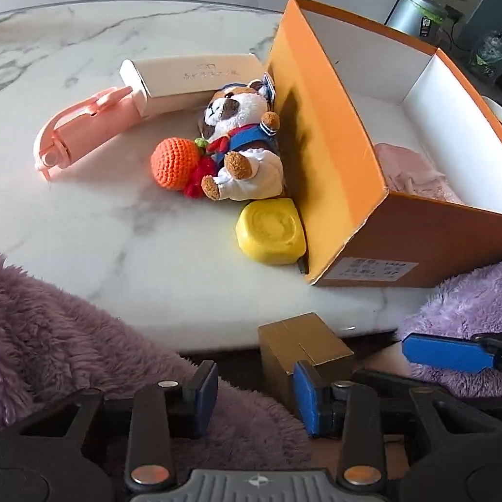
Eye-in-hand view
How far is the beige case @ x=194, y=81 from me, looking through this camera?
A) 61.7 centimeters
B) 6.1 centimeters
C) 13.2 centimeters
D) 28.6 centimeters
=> D
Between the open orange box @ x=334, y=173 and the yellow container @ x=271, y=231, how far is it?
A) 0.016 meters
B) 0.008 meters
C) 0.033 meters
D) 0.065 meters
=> D
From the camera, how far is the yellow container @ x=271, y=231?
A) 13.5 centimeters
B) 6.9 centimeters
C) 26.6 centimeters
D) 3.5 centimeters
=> C
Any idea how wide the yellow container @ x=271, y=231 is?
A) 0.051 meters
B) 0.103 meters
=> A
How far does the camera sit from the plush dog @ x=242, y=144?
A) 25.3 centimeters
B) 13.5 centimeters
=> A
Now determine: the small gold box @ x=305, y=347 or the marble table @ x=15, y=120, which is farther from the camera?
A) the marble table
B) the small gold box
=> A
